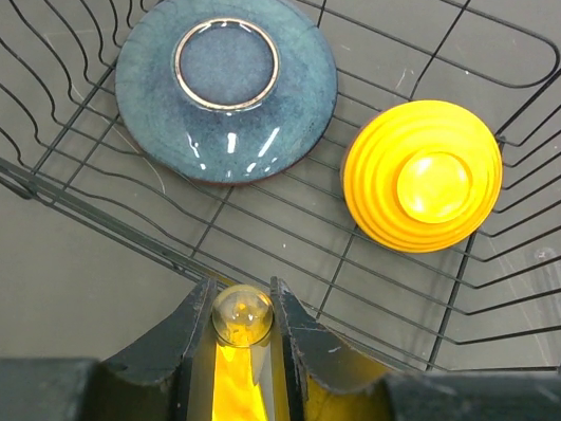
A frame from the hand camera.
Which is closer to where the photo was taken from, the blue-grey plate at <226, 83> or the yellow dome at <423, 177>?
yellow dome

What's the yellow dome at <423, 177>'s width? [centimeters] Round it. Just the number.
12

